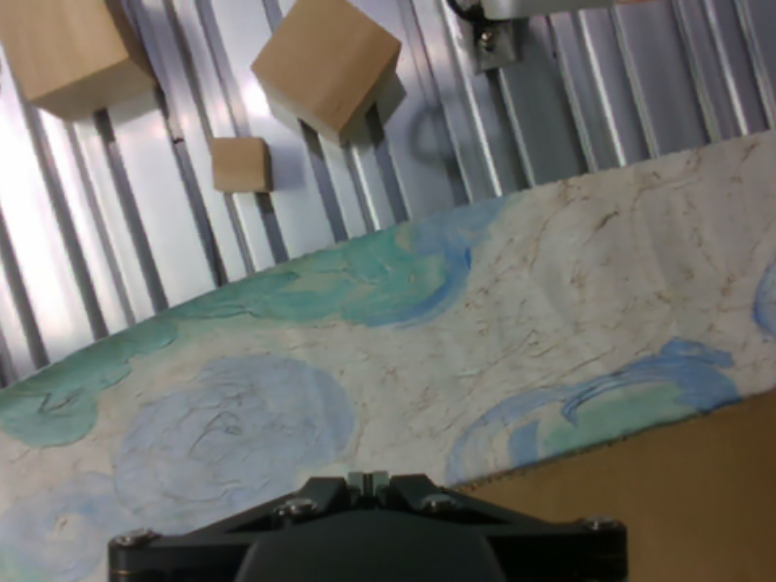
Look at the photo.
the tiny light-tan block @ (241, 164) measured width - 32 mm.
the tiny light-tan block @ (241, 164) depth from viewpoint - 422 mm.
